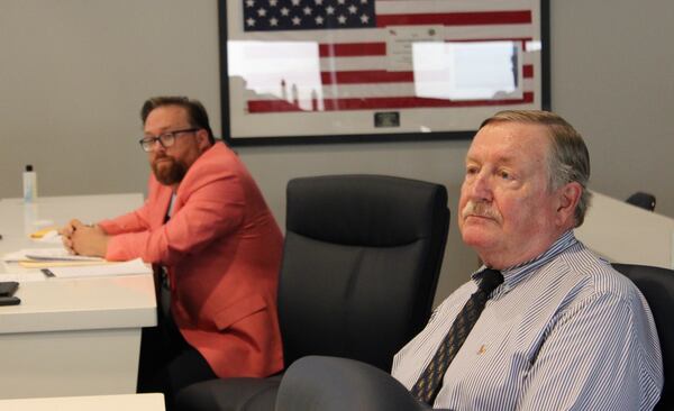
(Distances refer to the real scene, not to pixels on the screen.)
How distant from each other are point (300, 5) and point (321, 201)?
8.48ft

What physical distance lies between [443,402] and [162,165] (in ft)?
6.82

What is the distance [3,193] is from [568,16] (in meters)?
3.11

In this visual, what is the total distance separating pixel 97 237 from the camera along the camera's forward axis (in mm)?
3490

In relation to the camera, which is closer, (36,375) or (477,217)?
(477,217)

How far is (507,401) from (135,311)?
3.69 ft

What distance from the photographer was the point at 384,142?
18.3ft

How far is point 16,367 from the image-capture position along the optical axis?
2.49 m

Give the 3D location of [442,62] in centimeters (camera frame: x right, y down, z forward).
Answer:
(55, -76, 555)

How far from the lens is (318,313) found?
305 cm

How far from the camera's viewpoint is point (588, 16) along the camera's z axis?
219 inches

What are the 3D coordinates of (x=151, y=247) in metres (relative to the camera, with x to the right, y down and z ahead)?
(-0.60, 0.14, 3.38)

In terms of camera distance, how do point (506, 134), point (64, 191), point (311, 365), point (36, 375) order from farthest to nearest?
point (64, 191)
point (36, 375)
point (506, 134)
point (311, 365)

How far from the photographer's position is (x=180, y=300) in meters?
3.52

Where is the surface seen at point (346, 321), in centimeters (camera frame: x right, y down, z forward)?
(3, 33, 299)

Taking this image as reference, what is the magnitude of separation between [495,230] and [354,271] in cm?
107

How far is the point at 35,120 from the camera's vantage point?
5.41 meters

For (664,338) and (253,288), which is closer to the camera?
(664,338)

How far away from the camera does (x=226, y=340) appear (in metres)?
3.33

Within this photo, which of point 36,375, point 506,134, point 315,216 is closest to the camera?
point 506,134

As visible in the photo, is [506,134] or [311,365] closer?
[311,365]

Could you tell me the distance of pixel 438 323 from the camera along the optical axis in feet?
7.17

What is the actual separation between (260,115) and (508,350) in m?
3.84
